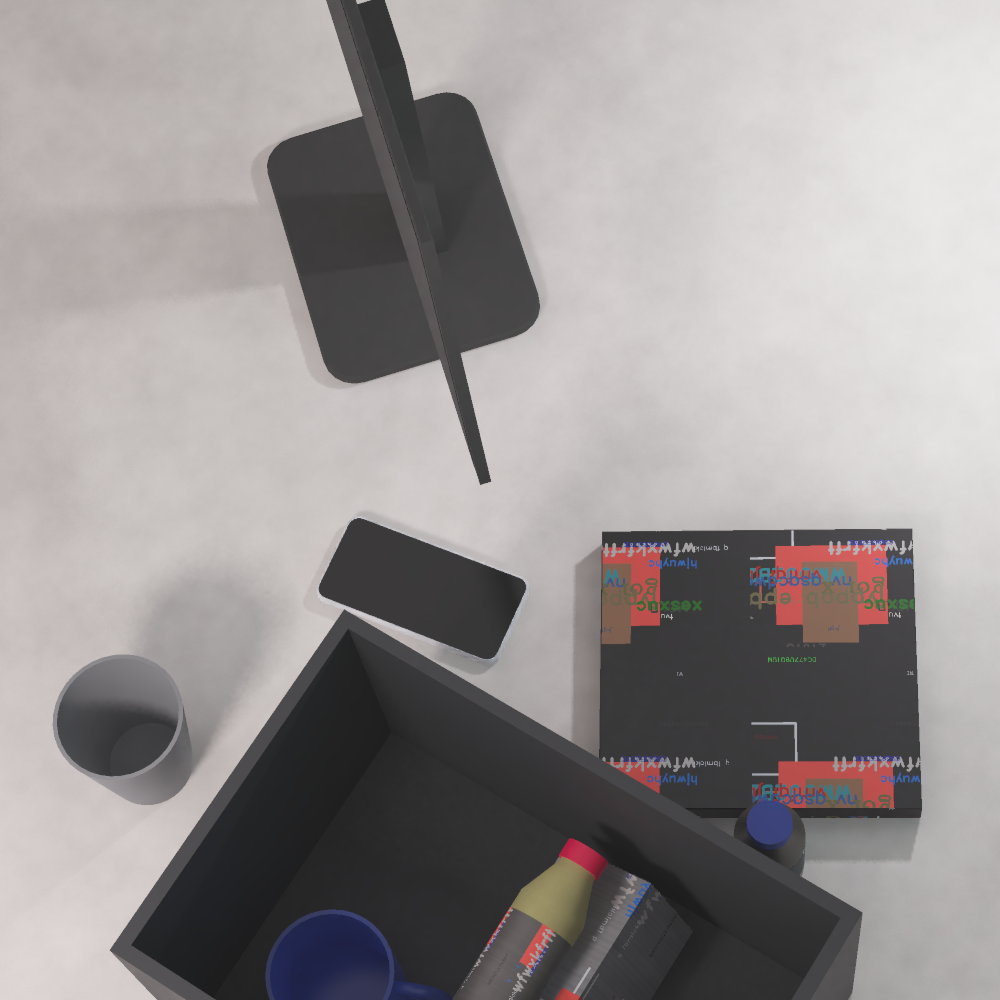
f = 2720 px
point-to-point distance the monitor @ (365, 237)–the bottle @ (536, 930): 0.60 m
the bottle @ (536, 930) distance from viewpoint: 1.74 m
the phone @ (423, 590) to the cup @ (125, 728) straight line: 0.24 m
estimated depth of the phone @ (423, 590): 1.97 m
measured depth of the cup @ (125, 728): 1.95 m
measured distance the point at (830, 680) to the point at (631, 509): 0.20 m
